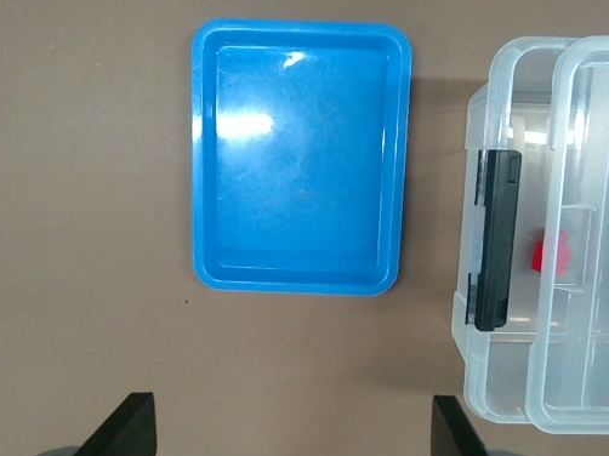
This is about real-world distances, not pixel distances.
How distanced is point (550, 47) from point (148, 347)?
599 mm

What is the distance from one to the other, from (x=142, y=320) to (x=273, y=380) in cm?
20.0

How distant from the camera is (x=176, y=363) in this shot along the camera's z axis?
2.164 feet

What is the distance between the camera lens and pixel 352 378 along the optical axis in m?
0.653

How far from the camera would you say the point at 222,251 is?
0.634 m

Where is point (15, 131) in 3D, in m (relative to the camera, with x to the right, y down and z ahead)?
(-0.374, -0.124, 0.623)

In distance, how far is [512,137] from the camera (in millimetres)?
596

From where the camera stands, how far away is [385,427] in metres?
0.661

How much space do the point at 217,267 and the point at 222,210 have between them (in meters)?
0.076

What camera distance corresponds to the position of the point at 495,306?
455 mm

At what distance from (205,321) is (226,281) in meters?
0.077

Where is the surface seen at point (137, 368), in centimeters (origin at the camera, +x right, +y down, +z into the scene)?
(-23.5, 19.8, 66.3)

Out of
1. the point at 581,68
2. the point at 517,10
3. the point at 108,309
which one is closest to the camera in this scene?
the point at 581,68

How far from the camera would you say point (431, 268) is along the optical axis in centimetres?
62.7

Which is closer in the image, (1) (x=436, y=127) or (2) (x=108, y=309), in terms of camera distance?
(1) (x=436, y=127)

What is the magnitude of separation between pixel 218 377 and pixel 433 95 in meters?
0.479

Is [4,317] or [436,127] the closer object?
[436,127]

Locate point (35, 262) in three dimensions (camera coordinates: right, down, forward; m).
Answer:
(-0.364, 0.047, 0.647)

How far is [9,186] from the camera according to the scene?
2.077 feet

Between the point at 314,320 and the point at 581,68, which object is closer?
the point at 581,68

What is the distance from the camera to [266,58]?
23.49 inches

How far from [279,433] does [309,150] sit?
40.3cm

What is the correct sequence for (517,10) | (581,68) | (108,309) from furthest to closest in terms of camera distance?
(108,309) → (517,10) → (581,68)
